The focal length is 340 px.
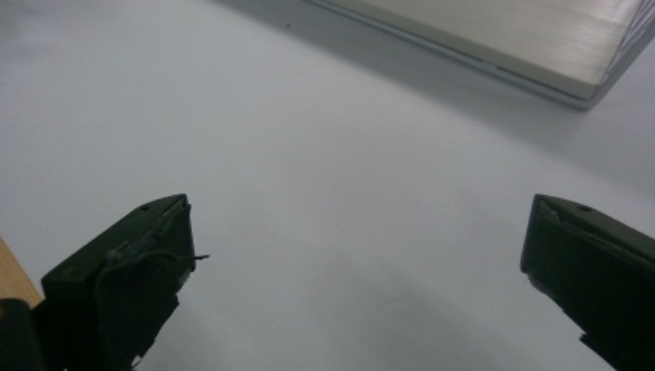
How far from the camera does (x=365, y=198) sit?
6.36 inches

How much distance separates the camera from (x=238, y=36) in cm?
24.1

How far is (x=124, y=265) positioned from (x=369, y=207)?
114 mm

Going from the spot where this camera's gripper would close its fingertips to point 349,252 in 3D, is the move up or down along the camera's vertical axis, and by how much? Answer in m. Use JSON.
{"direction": "down", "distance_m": 0.023}

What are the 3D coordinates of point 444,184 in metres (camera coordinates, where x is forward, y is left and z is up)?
(0.165, -0.057, 0.000)

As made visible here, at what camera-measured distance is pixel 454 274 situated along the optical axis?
140mm

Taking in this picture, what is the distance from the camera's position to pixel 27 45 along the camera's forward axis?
24.3 centimetres

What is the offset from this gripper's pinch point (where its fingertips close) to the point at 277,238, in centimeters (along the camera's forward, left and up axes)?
(3.9, 3.1, -1.8)

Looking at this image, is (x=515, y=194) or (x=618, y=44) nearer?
(x=515, y=194)

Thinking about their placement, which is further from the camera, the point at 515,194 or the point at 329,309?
the point at 515,194

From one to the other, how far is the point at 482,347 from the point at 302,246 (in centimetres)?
8.0

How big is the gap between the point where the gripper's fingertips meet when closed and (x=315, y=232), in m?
0.045

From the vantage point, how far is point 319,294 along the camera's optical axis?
0.450ft

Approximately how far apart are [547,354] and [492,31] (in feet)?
0.592

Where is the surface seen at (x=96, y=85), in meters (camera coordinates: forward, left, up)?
(0.215, 0.149, 0.064)

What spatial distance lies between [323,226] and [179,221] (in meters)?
0.082

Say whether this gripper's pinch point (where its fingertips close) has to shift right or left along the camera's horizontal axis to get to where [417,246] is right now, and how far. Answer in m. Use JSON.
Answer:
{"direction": "right", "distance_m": 0.031}

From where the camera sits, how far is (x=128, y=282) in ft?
0.206

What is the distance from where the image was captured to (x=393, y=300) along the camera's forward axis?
0.442ft

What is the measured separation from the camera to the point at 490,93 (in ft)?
0.653

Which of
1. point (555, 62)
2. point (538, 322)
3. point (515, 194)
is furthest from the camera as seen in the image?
point (555, 62)

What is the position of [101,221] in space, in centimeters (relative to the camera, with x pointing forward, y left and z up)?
(15.9, 10.8, -1.7)

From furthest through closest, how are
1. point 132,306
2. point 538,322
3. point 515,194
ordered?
point 515,194
point 538,322
point 132,306

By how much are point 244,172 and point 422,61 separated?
13.6 cm

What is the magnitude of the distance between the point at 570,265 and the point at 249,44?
0.745ft

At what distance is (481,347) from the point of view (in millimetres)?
124
